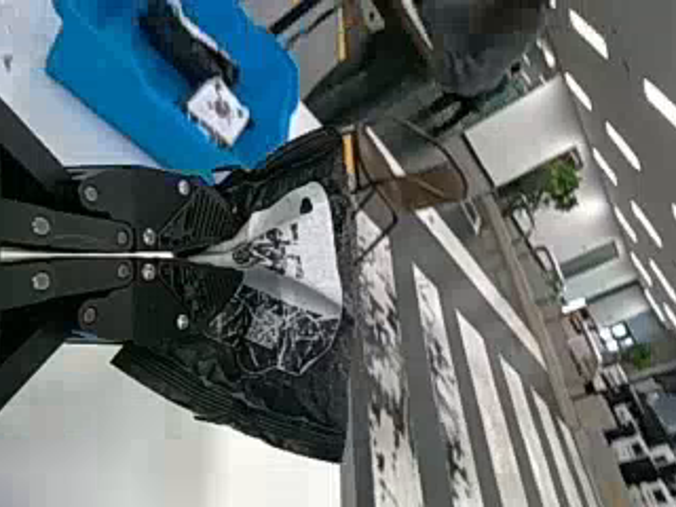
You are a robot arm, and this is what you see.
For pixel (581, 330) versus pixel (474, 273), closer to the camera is pixel (474, 273).
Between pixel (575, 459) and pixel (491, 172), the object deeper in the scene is pixel (491, 172).
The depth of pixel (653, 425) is 6.40 m.
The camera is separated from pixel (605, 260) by 7.16 m.
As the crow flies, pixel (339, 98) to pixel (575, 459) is 5.60 m.
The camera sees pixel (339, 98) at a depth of 1.45 m.
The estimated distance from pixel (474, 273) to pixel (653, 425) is 4.13 m.
